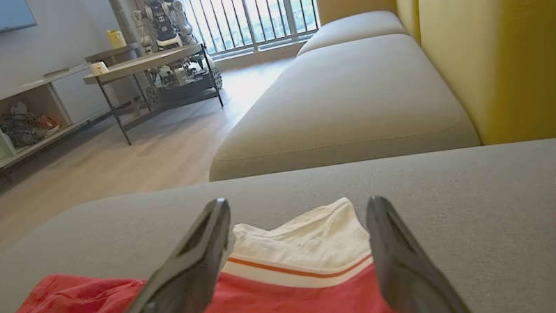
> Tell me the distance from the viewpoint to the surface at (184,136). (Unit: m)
2.07m.
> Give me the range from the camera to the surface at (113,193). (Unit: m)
1.61m.
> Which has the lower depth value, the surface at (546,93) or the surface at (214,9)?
The surface at (546,93).
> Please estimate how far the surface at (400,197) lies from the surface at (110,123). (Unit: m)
2.95m.
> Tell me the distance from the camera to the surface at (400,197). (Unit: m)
0.38m.
